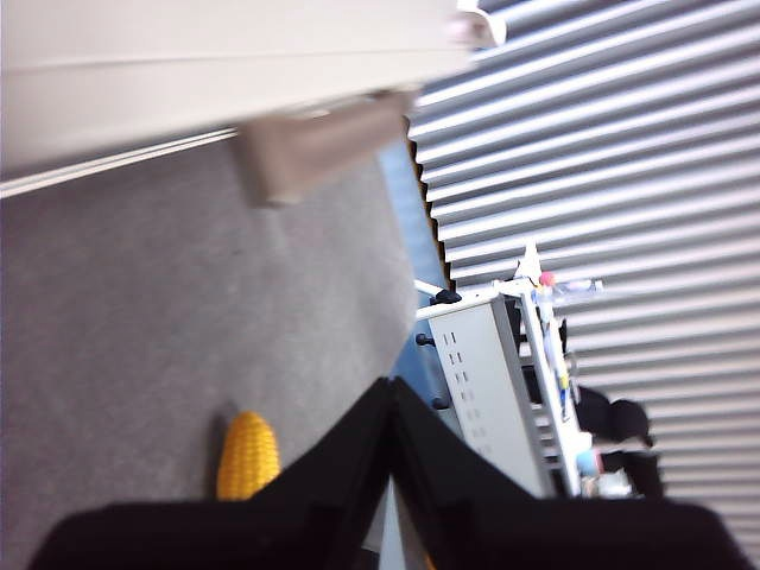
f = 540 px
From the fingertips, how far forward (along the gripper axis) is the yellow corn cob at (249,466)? Along the tool axis, the yellow corn cob at (249,466) sits beyond the tool tip by 7.8 in.
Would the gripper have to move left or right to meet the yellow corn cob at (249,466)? To bring the tool in line with the yellow corn cob at (249,466), nudge it left.
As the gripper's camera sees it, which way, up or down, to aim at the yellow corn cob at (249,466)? Seen from the hand camera, aiming at the yellow corn cob at (249,466) calls for a shift down.
